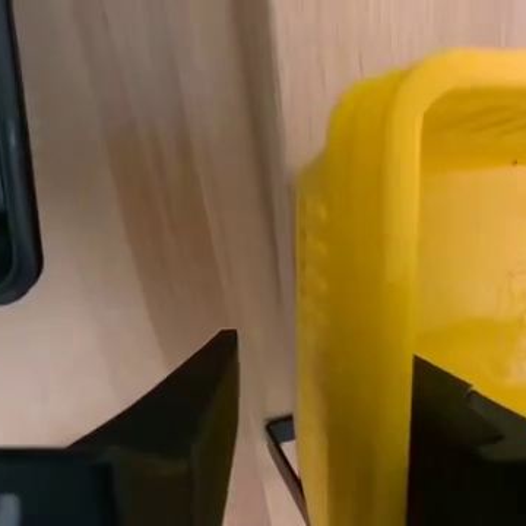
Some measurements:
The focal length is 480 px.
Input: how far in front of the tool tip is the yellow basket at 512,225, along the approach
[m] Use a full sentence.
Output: Looking down the gripper's axis, the fingertips are behind the yellow basket at 512,225 by 0.033 m.
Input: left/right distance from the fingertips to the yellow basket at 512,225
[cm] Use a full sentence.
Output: The lateral shift required before the jaws line up with the yellow basket at 512,225 is 6.1 cm right.
